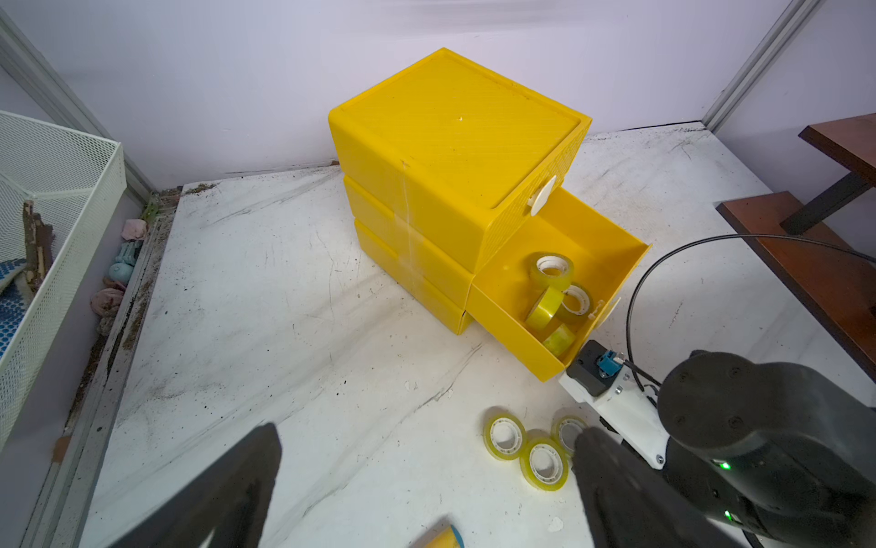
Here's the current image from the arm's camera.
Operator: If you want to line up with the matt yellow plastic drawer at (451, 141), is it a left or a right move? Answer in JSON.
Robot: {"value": "right"}
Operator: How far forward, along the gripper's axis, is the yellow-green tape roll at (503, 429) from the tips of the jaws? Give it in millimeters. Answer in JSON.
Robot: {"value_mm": 187}
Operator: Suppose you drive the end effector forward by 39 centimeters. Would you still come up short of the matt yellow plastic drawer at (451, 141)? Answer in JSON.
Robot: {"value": false}
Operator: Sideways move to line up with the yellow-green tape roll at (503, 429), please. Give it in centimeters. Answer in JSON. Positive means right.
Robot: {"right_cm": 8.8}
